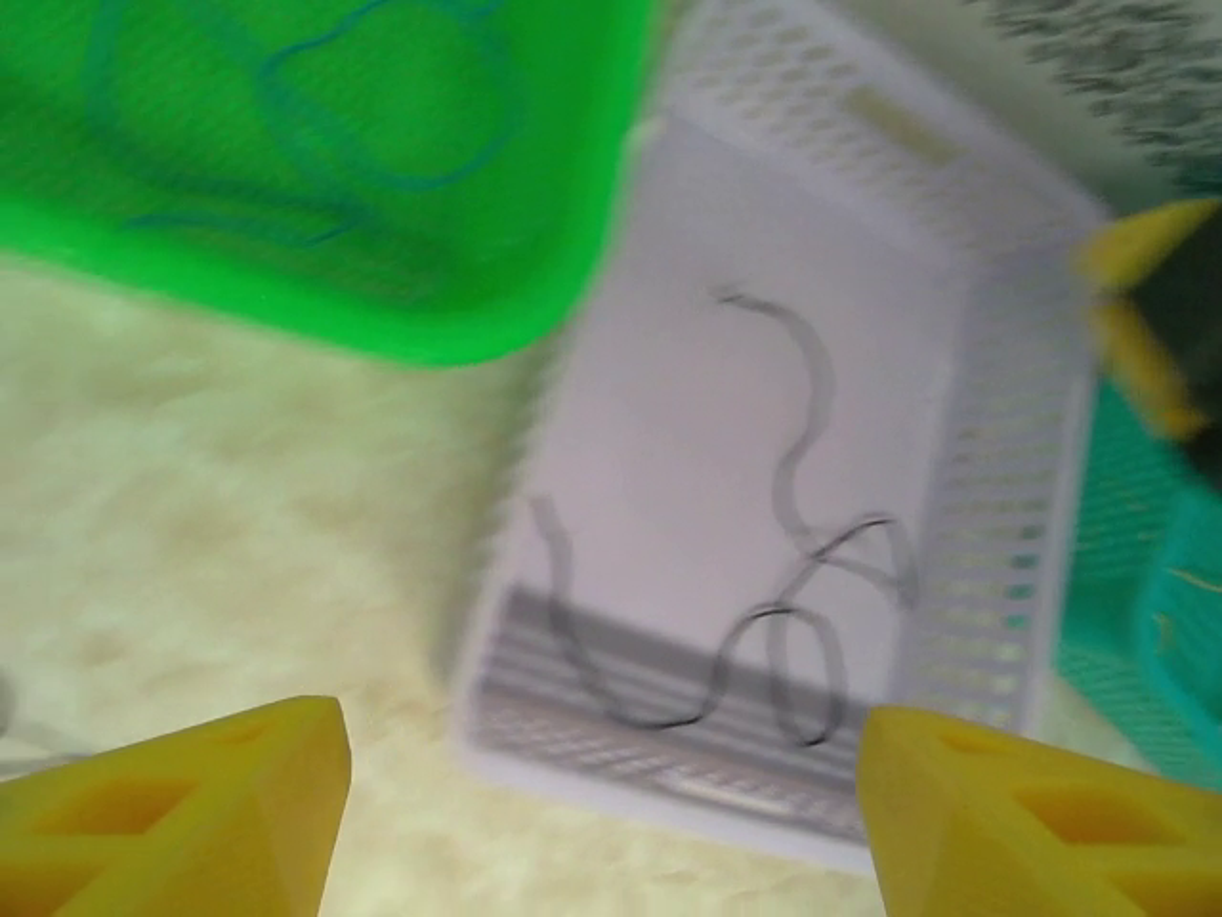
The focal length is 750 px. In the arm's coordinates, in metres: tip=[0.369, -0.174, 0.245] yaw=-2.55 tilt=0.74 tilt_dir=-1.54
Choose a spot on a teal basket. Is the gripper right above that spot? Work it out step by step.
Teal basket: pixel (1142, 602)
Where the gripper would land: (350, 627)
Offset right in the picture ≈ 0.318 m
Offset up in the picture ≈ 0.011 m
Picture right, in the arm's axes = (cos(yaw), sin(yaw)) = (cos(-2.55), sin(-2.55)) = (-0.830, -0.558)
Picture up, in the arm's axes = (-sin(yaw), cos(yaw)) = (0.558, -0.830)
Move = offset right · picture right + offset up · picture up = 0.318 · (-0.830, -0.558) + 0.011 · (0.558, -0.830) = (-0.258, -0.187) m
Target = tip + move = (0.369, -0.174) + (-0.258, -0.187) = (0.111, -0.361) m
Distance to move = √((-0.258)² + (-0.187)²) = 0.319 m
Lined up (within 0.02 m)? 0.319 ≥ 0.02, so no
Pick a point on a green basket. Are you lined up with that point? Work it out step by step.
Green basket: pixel (384, 176)
Where the gripper would land: (350, 627)
Offset right in the picture ≈ 0.002 m
Offset up in the picture ≈ 0.188 m
Picture right, in the arm's axes = (cos(yaw), sin(yaw)) = (cos(-2.55), sin(-2.55)) = (-0.830, -0.558)
Picture up, in the arm's axes = (-sin(yaw), cos(yaw)) = (0.558, -0.830)
Move = offset right · picture right + offset up · picture up = 0.002 · (-0.830, -0.558) + 0.188 · (0.558, -0.830) = (0.103, -0.157) m
Target = tip + move = (0.369, -0.174) + (0.103, -0.157) = (0.472, -0.331) m
Distance to move = √(0.103² + (-0.157)²) = 0.188 m
Lined up (within 0.02 m)? 0.188 ≥ 0.02, so no
